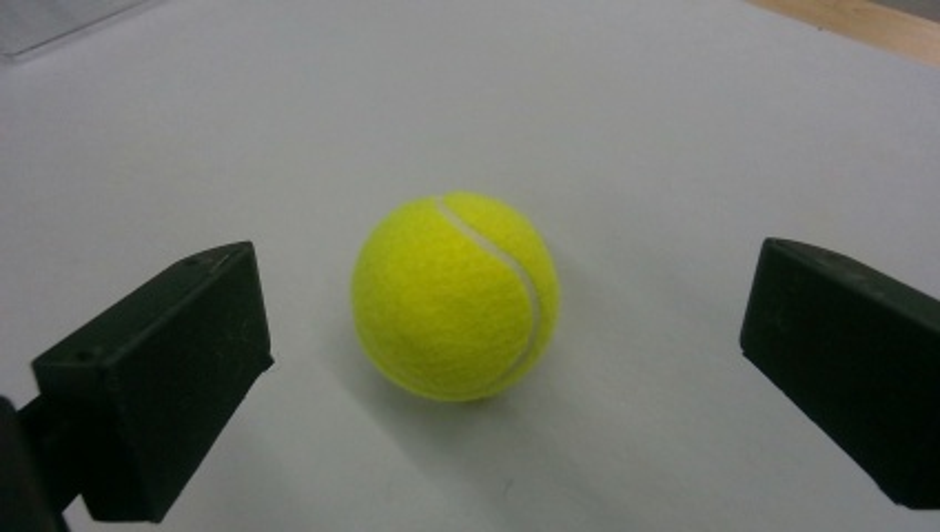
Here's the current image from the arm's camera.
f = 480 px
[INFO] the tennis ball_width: 6.0 cm.
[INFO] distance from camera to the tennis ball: 12.8 cm.
